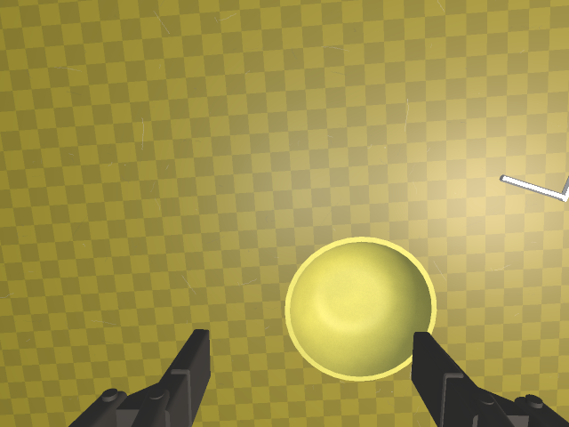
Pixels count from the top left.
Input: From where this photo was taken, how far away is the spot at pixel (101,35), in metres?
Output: 0.221 metres
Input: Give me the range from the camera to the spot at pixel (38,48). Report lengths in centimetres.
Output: 22.2 centimetres
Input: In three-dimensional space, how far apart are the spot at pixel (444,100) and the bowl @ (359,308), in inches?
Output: 5.7 inches
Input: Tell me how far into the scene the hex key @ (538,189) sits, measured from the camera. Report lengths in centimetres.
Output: 22.3 centimetres
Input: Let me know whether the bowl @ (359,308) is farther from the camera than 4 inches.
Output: yep
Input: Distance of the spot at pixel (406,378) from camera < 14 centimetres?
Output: nope
